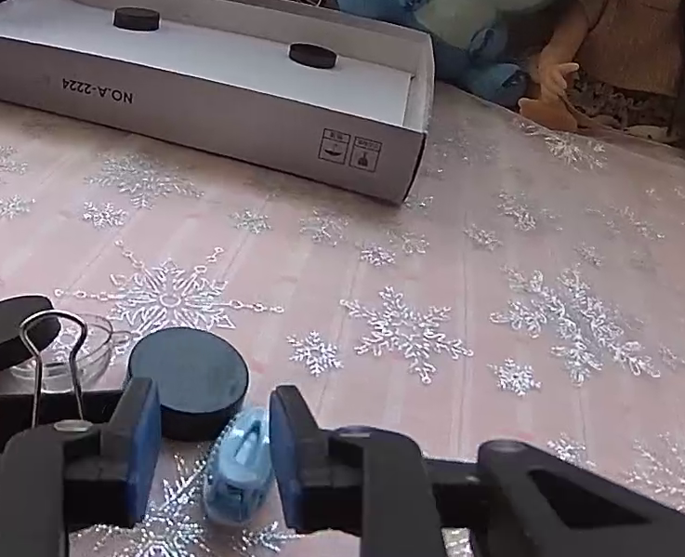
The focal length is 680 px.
In the comparison between the point at (429, 7) and the point at (234, 380), the closer to the camera is the point at (234, 380).
The point at (521, 51) lies at a distance from the point at (515, 278) of about 28.5 cm.
Looking through the camera, the point at (13, 18) is about 41.7 cm away.
Measured point to point, the point at (13, 18) and the point at (429, 7) are 29.9 cm apart.
